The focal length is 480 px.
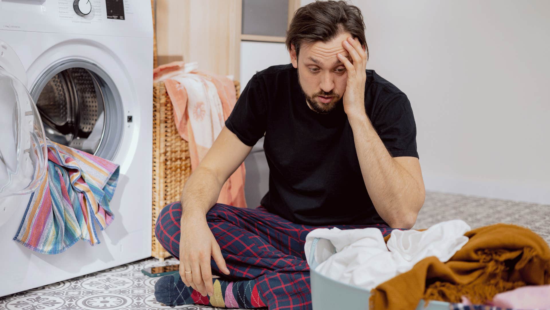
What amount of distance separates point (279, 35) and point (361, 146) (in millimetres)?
1714

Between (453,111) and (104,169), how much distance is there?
2357mm

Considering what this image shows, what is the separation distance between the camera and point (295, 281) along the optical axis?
1.20m

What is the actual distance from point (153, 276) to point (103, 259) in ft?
0.59

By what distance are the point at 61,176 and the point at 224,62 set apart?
45.8 inches

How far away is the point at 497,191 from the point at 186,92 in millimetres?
2195

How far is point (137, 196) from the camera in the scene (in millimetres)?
1714

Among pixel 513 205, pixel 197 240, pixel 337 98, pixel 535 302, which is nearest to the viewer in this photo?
pixel 535 302

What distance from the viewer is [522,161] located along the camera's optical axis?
2.98 m

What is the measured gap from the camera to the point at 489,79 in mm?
3012

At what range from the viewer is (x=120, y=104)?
165cm

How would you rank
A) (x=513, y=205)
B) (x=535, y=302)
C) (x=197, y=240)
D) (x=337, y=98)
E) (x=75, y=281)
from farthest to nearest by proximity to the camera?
(x=513, y=205)
(x=75, y=281)
(x=337, y=98)
(x=197, y=240)
(x=535, y=302)

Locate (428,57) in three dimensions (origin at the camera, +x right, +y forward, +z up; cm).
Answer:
(102, 319, 65)

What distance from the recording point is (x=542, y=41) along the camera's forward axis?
287cm

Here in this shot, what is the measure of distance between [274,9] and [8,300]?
6.39 feet

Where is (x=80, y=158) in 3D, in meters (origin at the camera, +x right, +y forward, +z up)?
(-0.61, 1.52, -0.01)

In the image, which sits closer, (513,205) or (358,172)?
(358,172)

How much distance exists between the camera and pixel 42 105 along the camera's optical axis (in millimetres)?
1654

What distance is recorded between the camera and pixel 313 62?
1.23 m

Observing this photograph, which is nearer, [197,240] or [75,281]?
[197,240]

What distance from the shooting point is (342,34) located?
1227 mm

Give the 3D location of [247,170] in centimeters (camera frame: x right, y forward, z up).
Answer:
(-11, 201, -6)

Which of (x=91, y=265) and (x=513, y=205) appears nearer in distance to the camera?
(x=91, y=265)
